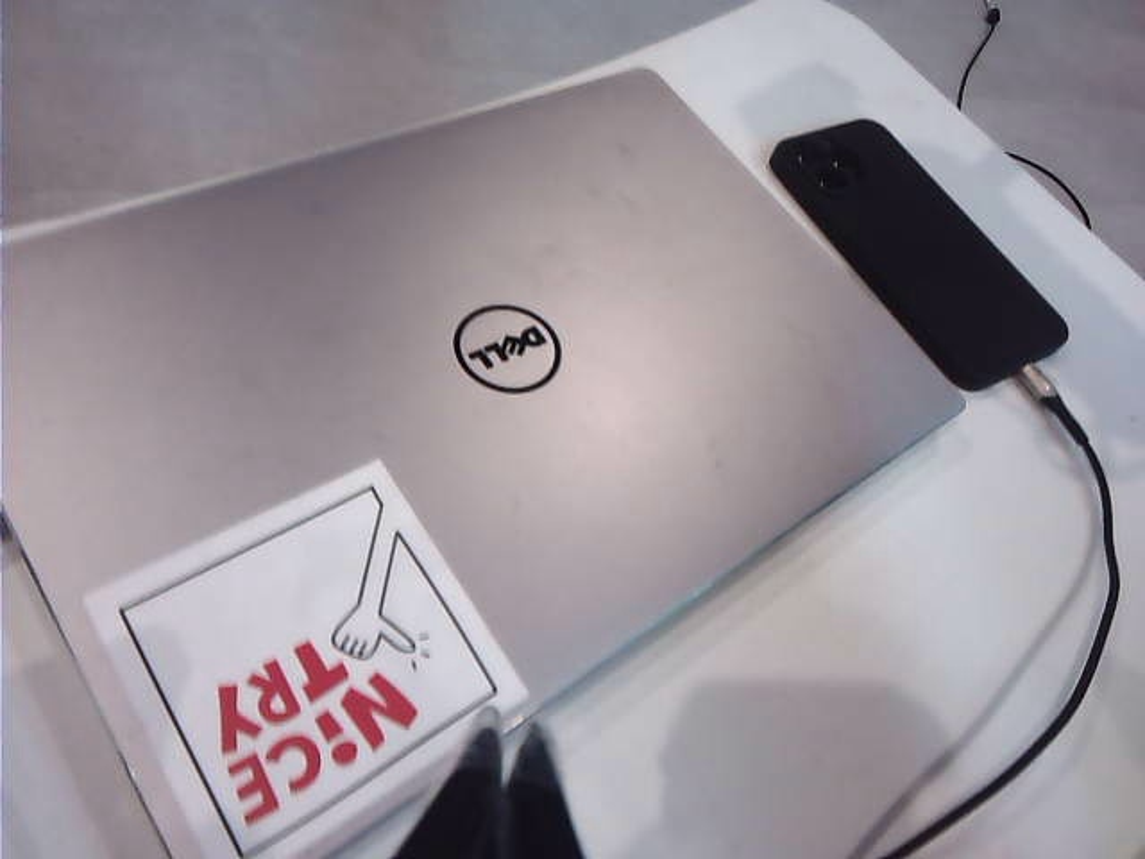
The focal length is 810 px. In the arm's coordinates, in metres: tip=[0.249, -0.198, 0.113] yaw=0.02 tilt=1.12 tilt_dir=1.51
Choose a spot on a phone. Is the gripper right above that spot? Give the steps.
Phone: at (913, 251)
Going straight down, the gripper lands: below the picture
Error right in the picture ≈ 0.194 m
Error up in the picture ≈ 0.282 m
Picture right, in the arm's axes = (cos(yaw), sin(yaw)) = (cos(0.02), sin(0.02)) = (1.000, 0.020)
Picture up, in the arm's axes = (-sin(yaw), cos(yaw)) = (-0.020, 1.000)
Move = error right × picture right + error up × picture up = 0.194 × (1.000, 0.020) + 0.282 × (-0.020, 1.000) = (0.188, 0.286) m
Goal = tip + move = (0.249, -0.198) + (0.188, 0.286) = (0.437, 0.088) m
Distance to move = √(0.188² + 0.286²) = 0.342 m
Lined up (within 0.02 m)? 0.342 ≥ 0.02, so no
